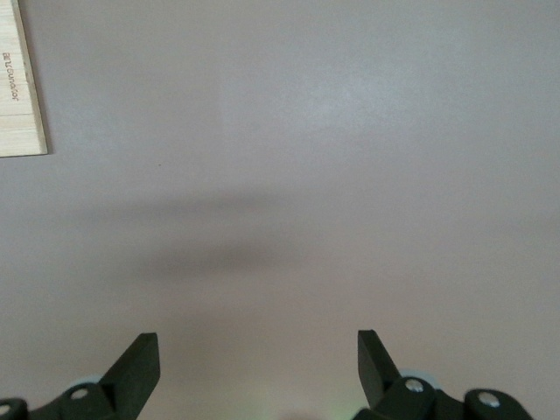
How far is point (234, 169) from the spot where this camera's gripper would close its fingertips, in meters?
0.425

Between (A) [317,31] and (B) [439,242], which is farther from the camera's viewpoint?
(B) [439,242]

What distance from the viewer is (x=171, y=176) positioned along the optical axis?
1.861 feet

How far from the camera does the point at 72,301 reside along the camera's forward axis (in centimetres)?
62.0

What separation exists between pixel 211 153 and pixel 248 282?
233 mm

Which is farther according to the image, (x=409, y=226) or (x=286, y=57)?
(x=409, y=226)

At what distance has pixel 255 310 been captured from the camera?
2.020 feet

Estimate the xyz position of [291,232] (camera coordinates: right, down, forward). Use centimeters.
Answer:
(1.7, 3.6, 58.3)

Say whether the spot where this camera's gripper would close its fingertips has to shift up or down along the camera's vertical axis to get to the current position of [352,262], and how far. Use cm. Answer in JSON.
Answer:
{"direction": "down", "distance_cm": 3.1}

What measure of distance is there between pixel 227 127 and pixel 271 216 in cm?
16.4

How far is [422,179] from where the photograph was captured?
559 millimetres

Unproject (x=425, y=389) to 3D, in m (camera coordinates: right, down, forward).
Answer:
(0.043, 0.054, 0.101)

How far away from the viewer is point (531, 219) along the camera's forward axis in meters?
0.568

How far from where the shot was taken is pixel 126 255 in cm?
59.9

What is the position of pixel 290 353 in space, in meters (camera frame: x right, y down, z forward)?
(0.015, 0.266, 0.632)

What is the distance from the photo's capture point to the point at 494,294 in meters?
0.599

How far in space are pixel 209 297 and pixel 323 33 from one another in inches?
18.93

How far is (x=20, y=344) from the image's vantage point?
640 mm

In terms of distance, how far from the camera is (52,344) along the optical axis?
63.9 centimetres

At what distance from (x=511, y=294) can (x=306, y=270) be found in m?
0.368

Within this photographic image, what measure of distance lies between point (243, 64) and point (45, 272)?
510mm

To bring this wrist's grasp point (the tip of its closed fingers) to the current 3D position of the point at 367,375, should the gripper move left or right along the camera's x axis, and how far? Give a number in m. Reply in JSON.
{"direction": "right", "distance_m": 0.045}

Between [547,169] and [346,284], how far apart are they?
381 mm

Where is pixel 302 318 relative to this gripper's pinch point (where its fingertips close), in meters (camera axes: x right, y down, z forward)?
(0.048, 0.137, 0.454)
